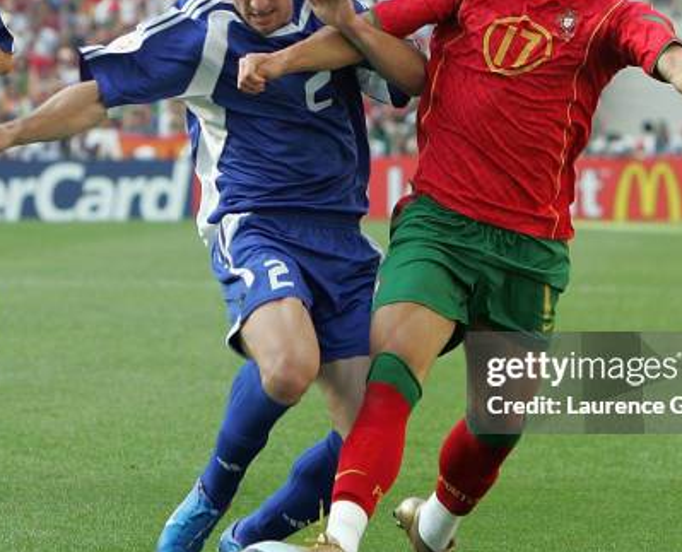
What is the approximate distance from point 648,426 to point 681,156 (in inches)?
1722

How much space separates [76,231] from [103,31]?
17135 millimetres

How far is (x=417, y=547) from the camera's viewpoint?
12.3 metres

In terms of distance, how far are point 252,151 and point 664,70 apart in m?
1.48

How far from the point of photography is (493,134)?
12.3 metres

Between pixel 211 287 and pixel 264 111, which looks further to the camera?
pixel 211 287

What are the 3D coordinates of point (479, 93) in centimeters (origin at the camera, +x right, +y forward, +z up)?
(43, 1234, 56)

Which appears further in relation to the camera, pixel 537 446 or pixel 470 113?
pixel 537 446

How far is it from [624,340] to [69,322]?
56.5ft

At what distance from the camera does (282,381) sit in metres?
11.5

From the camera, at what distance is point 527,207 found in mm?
12385

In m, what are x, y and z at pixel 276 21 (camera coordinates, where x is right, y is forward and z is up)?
(-0.20, 12.43, 0.79)

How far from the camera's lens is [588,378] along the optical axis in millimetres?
13083

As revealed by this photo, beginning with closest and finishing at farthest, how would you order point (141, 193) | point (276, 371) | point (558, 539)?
point (276, 371)
point (558, 539)
point (141, 193)

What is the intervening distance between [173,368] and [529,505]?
375 inches

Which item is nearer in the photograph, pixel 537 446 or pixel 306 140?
pixel 306 140

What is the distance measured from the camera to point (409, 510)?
13.3 metres

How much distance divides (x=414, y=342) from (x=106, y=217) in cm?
4797

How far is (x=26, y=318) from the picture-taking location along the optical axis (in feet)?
100

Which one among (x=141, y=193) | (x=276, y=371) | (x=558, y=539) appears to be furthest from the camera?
(x=141, y=193)

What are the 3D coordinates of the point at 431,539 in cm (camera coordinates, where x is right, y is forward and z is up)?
(28, 1233, -81)

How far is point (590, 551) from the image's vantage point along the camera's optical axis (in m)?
13.6

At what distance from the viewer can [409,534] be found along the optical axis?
12.7 m
